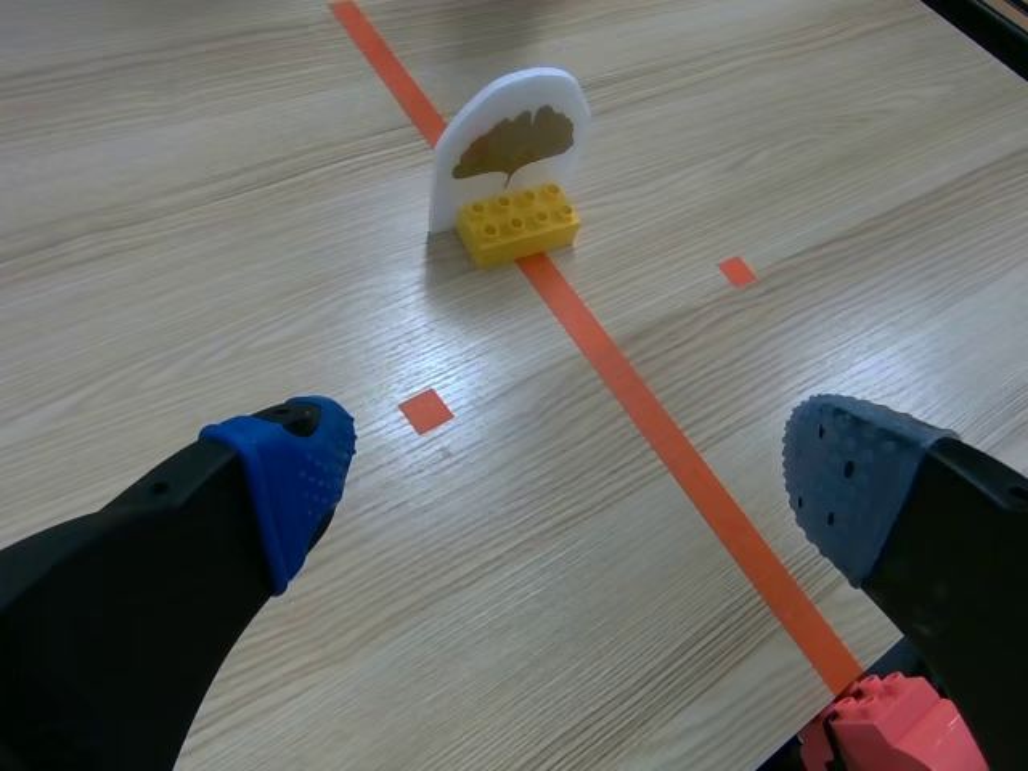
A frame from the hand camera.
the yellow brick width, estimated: 3.5 centimeters
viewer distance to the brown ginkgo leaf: 33.0 centimeters
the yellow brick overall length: 6.7 centimeters
